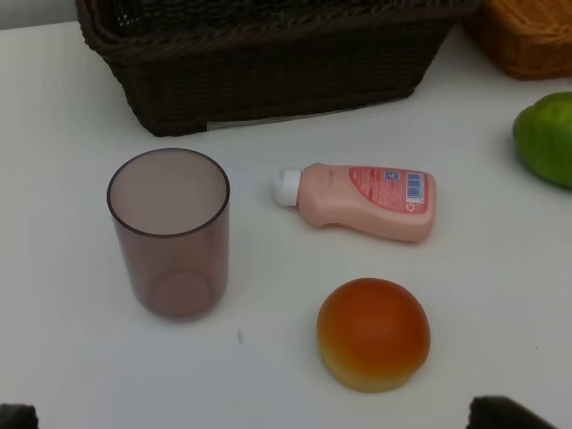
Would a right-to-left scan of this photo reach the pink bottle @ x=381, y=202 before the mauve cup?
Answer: Yes
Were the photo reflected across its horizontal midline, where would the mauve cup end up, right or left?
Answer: Left
